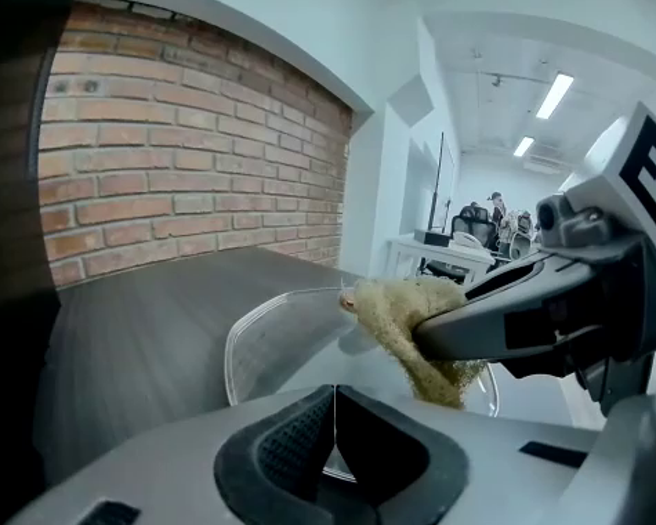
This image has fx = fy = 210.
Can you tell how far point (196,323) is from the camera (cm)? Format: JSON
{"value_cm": 24.7}
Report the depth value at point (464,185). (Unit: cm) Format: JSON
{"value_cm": 443.2}
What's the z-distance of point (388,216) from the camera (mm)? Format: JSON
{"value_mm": 1191}
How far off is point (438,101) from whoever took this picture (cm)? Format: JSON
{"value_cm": 202.7}
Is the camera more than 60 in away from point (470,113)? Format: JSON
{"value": true}
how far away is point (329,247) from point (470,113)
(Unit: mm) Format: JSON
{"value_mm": 4171}
